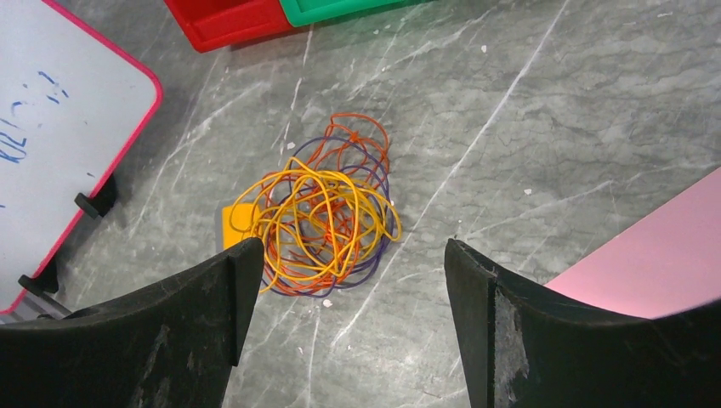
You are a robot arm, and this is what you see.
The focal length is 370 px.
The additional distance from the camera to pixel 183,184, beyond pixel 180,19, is 2 inches.
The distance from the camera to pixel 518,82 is 10 inches.
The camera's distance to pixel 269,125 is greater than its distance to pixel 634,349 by 12 inches.
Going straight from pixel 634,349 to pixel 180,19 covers 16 inches.
